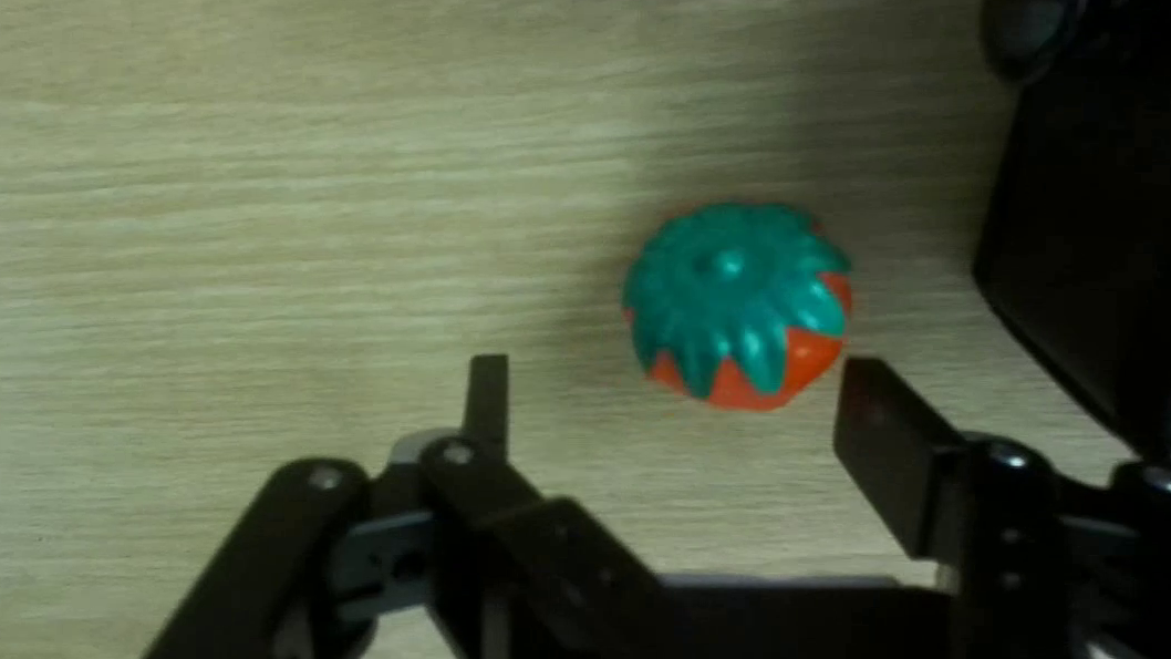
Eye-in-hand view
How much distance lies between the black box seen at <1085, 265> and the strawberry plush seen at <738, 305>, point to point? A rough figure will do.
approximately 0.06 m

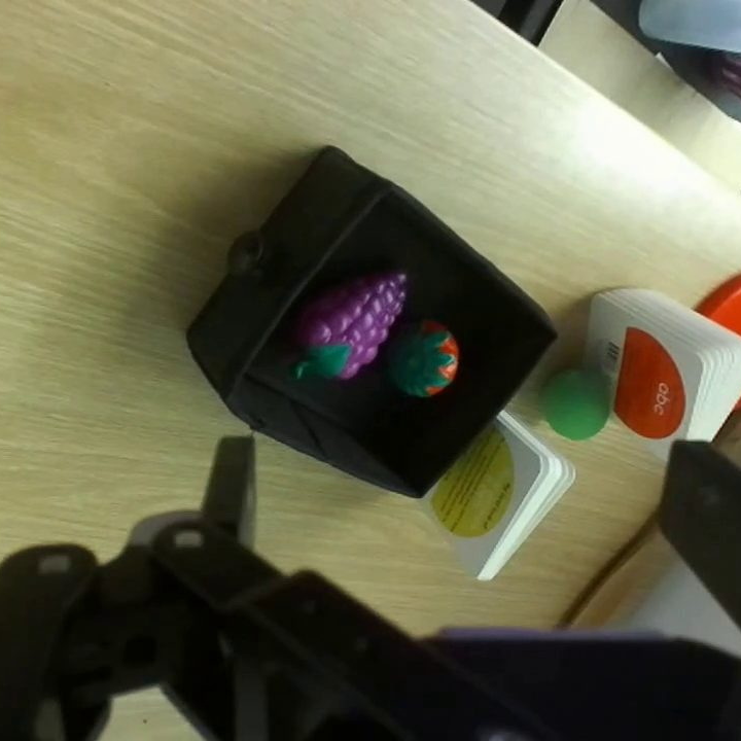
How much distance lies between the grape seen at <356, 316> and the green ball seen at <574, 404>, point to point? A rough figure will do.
approximately 0.22 m

